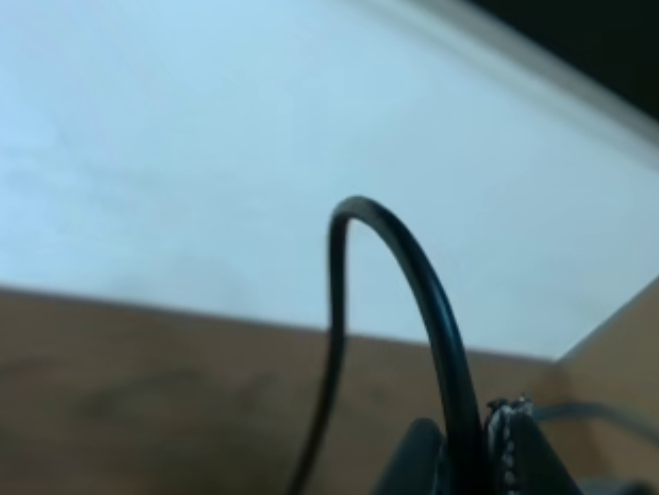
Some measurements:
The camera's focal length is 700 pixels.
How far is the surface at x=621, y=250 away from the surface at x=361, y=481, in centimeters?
43 centimeters
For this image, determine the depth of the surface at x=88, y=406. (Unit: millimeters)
588 millimeters
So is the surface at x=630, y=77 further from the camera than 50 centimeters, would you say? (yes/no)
yes
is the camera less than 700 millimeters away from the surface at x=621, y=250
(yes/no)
no
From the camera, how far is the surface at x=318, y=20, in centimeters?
49 centimeters
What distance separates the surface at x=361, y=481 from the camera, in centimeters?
69 centimeters
